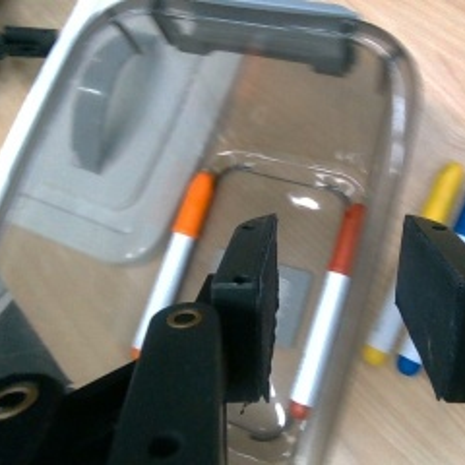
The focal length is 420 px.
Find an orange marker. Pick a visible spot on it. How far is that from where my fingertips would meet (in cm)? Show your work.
Where the fingertips would meet: at (331, 256), depth: about 11.2 cm
Orange marker: at (310, 369), depth: about 25.2 cm
Forward = object depth - fingertip depth = 25.2 - 11.2 = 14.0 cm
Right of the fingertips: about -0.1 cm
Down from the fingertips: about 7.6 cm
Total distance = sqrt(forward^2 + right^2 + down^2) = sqrt(14.0^2 + (-0.1)^2 + 7.6^2) = 15.9 cm
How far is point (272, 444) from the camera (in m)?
0.26
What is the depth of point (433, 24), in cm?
30.8
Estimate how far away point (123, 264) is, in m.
0.30
